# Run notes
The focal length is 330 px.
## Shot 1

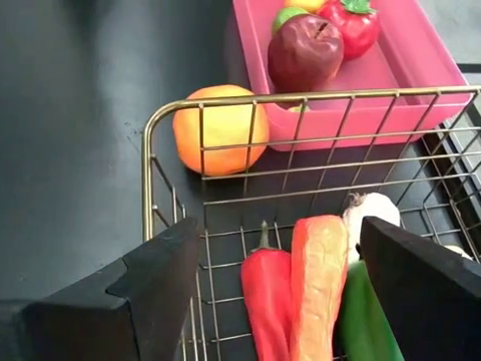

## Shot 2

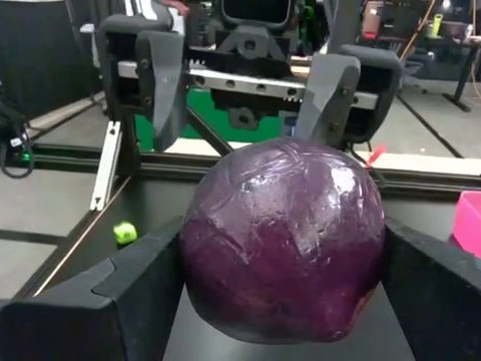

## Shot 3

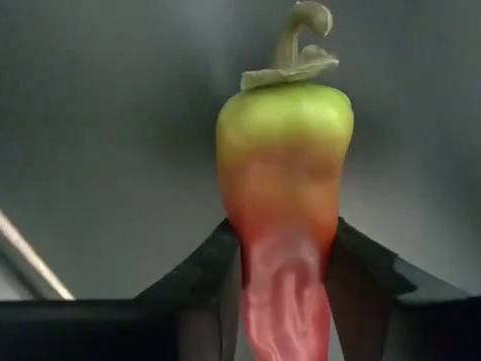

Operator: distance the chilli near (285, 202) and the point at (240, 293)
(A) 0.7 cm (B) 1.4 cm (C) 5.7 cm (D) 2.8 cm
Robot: D
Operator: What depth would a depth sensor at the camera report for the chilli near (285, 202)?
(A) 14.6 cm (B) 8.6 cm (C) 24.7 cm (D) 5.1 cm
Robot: B
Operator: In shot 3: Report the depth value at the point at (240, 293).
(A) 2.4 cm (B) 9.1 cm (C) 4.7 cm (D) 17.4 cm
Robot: B
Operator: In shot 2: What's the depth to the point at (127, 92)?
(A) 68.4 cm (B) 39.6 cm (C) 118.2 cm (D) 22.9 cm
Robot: D
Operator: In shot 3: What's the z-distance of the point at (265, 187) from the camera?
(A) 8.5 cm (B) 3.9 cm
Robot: A
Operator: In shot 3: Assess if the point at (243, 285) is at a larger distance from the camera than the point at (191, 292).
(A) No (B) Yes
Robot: B
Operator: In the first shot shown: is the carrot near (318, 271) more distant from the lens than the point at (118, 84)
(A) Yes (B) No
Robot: B
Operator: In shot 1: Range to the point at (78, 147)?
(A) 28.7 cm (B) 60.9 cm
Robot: A
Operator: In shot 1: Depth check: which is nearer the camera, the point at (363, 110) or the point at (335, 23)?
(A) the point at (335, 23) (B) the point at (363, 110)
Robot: B
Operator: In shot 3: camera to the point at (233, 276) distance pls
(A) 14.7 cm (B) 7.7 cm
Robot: B
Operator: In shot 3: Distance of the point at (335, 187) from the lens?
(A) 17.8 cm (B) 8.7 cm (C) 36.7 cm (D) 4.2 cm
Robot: B
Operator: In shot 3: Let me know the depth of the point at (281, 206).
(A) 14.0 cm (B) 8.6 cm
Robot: B
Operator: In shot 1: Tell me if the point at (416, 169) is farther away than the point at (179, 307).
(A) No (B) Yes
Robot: B
